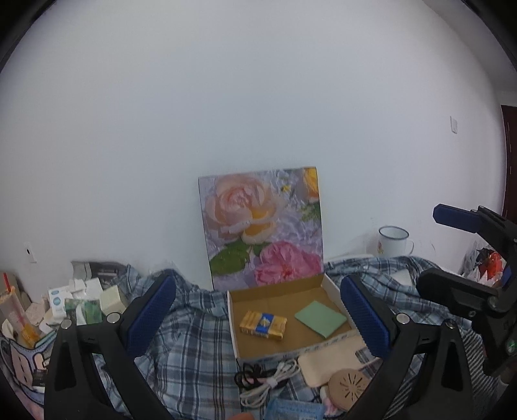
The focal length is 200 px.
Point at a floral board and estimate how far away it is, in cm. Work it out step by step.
Location: (261, 219)
Edge pixels: (205, 234), (321, 222)
Span in the image = √((321 − 205)² + (234 − 222)²) = 117 px
Actual span ≈ 29.1 cm
Depth = focal length × actual span ÷ span in the image = 200 × 29.1 ÷ 117 = 49.7 cm
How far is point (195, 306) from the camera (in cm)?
39.5
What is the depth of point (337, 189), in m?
0.536
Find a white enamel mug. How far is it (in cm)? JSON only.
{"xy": [392, 244], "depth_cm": 48.4}
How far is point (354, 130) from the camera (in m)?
0.495
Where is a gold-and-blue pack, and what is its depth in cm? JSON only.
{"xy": [268, 325], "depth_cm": 34.1}
